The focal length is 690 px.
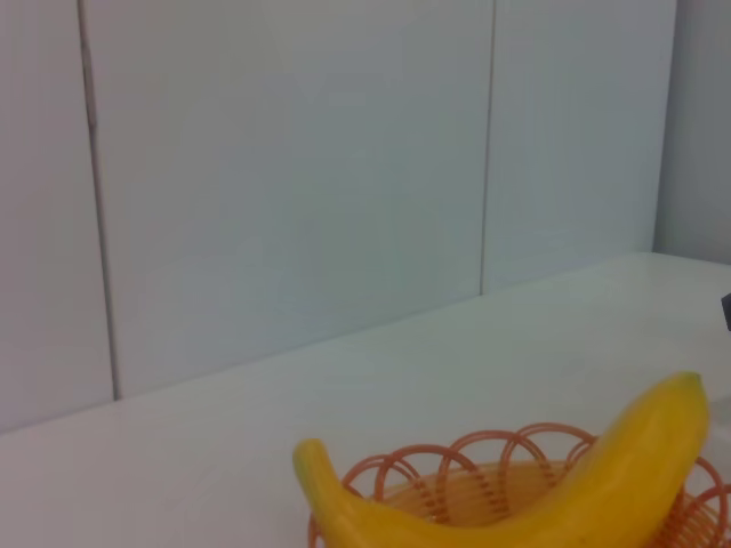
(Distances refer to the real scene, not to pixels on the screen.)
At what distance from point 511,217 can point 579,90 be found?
6.48 inches

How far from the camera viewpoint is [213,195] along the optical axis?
1.610 ft

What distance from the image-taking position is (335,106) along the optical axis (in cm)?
54.6

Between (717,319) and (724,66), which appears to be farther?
(724,66)

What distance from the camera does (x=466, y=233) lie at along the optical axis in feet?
2.258

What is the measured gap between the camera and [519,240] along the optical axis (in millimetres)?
750

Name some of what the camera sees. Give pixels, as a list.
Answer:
- basket [480,458]
- banana [548,502]

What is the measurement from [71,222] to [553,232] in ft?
1.756

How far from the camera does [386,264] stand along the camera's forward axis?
2.039 feet

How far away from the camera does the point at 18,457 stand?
402mm

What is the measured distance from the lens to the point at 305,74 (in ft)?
1.710

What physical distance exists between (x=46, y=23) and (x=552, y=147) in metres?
0.524

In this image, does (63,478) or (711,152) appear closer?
(63,478)

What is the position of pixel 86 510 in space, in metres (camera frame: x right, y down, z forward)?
(-0.136, 0.117, 0.351)

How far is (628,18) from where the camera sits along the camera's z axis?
2.618ft

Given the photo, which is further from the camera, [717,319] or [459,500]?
[717,319]

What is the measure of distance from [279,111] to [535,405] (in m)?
0.277

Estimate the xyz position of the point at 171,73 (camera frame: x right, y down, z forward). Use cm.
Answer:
(-12.0, -13.2, 45.2)
